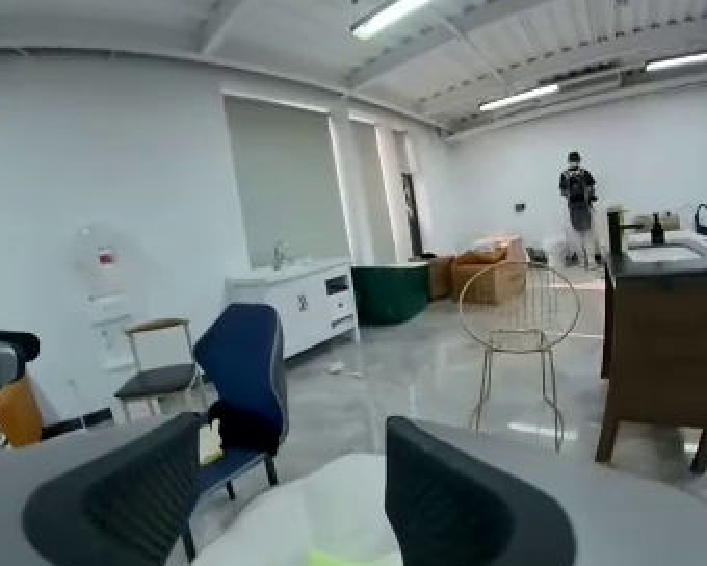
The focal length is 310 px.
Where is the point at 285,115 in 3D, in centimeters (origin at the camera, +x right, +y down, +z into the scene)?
(-66.1, -175.0, 296.6)

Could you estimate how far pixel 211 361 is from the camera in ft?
3.354

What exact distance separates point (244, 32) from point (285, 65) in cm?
60.6

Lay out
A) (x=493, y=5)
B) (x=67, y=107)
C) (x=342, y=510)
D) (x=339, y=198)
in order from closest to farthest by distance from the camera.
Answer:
1. (x=342, y=510)
2. (x=67, y=107)
3. (x=493, y=5)
4. (x=339, y=198)

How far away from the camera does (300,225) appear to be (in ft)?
10.113

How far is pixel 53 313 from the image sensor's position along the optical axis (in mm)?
1412

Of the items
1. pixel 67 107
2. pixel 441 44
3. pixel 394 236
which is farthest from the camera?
pixel 394 236

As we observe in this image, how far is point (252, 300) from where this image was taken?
2.226 meters

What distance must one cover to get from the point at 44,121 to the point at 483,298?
4.250 metres

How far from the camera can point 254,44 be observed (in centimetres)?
231.2

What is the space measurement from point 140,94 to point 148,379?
2060mm

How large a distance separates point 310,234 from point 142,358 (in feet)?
6.761

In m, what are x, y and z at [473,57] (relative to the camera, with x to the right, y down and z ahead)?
(1.515, -2.632, 3.215)

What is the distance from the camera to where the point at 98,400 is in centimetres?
161.4

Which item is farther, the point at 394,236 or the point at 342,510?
the point at 394,236

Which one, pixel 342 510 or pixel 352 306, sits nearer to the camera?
pixel 342 510

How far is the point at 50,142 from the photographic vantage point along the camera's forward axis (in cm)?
134.8

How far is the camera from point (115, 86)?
1.637 metres

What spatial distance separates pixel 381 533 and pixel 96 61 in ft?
10.120

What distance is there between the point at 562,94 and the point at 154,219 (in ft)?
18.150

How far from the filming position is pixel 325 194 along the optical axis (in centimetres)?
340.2

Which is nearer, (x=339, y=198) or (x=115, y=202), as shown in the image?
(x=115, y=202)

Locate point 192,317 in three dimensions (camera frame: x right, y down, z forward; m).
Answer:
(-1.191, 0.268, 2.136)
